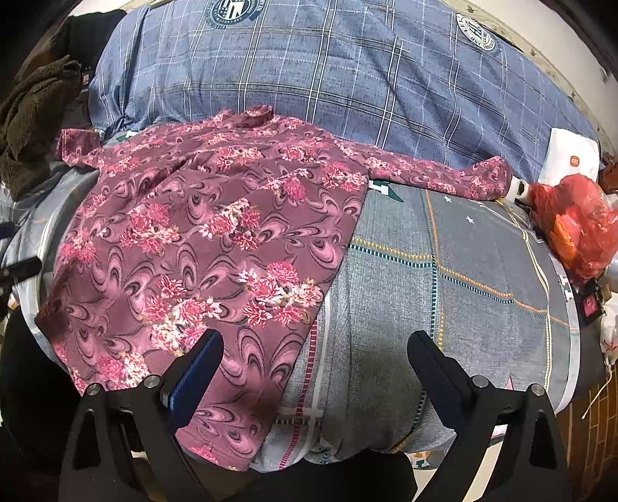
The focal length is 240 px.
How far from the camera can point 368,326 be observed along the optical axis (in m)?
0.187

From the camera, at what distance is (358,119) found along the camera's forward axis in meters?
0.426

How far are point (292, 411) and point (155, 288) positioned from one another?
0.147m

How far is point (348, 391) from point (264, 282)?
11.0 cm

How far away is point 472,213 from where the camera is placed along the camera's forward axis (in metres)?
0.311

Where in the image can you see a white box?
(568,158)

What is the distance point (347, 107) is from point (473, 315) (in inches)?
17.42

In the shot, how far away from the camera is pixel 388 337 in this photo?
18.3 cm

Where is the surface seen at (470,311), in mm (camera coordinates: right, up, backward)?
(164, -52, -204)

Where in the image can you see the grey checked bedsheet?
[443,293]

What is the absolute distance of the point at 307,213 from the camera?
24.0 cm

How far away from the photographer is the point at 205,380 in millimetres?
85

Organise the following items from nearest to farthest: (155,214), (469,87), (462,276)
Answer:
(155,214)
(462,276)
(469,87)

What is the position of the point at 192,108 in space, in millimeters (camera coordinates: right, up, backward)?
(-283, 361, -423)

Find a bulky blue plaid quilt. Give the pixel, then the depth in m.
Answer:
(328, 77), 0.383 m

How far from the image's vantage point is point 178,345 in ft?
0.502

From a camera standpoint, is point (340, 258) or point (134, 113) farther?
point (134, 113)

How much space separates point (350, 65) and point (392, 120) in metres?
0.151

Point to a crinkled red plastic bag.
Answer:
(579, 228)

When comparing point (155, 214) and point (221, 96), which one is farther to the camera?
point (221, 96)

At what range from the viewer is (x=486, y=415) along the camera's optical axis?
4.6 cm
